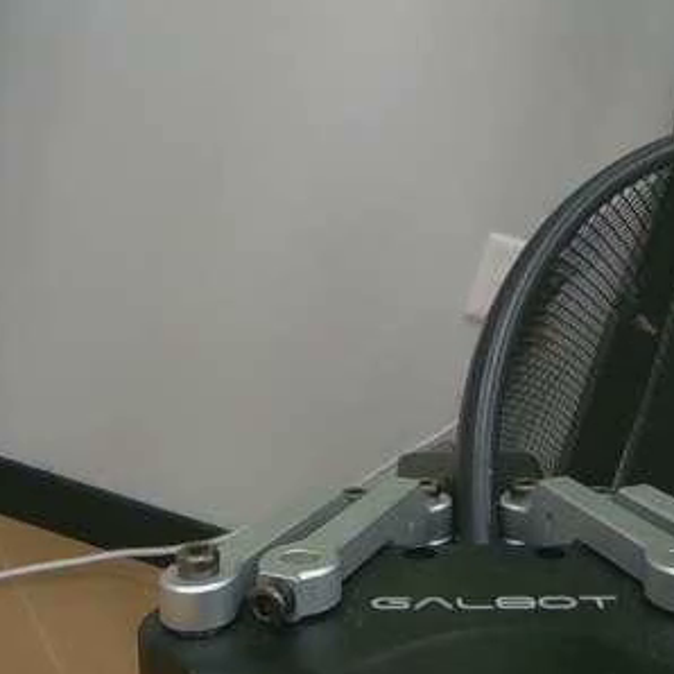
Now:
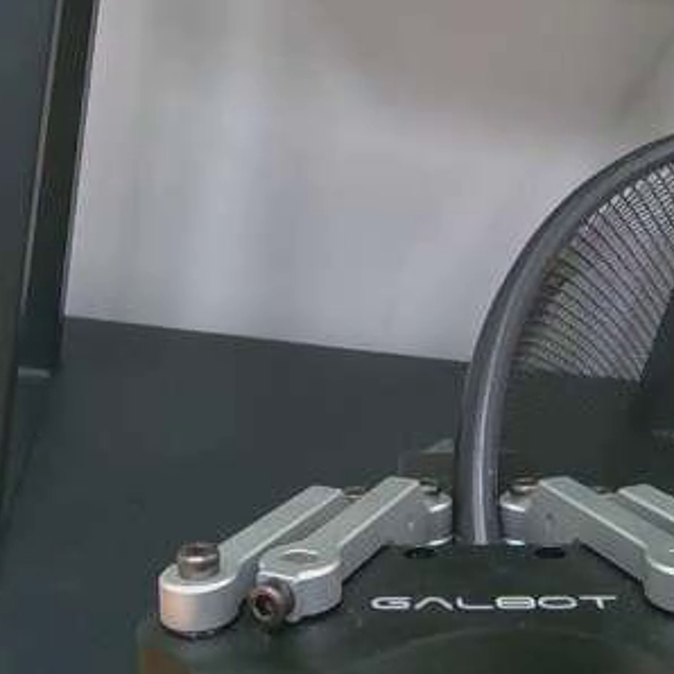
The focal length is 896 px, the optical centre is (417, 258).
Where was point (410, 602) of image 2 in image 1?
moved
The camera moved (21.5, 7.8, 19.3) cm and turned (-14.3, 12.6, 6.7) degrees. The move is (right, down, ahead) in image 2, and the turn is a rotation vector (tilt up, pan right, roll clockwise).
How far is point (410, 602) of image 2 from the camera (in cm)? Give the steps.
Match in image 1: it moved, so can't triangulate
Depth: about 15.6 cm
